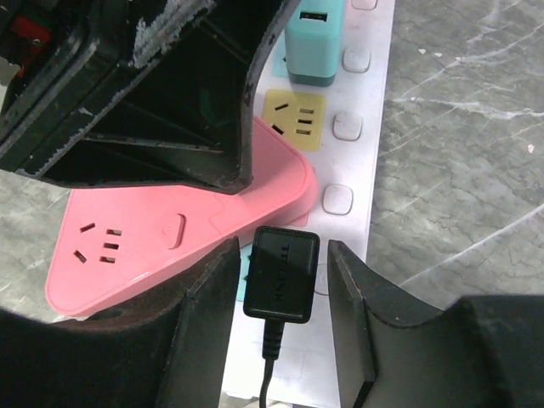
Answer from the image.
If I want to set a napkin beside the pink triangular power strip at (137, 233) on the side facing the yellow power block at (292, 114), which side of the pink triangular power strip at (137, 233) is that in the image, right or left?
right
If the items were numbered upward starting from the bottom of the picture, which of the black plug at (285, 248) or the yellow power block at (292, 114) gets the larger number?
the yellow power block
A curtain is raised over the photo from its bottom edge. Which of the yellow power block at (292, 114) or the pink triangular power strip at (137, 233) gets covered first?
the pink triangular power strip
Moving the pink triangular power strip at (137, 233) only sideways to close the gap with the yellow power block at (292, 114), does it go left or right?
right
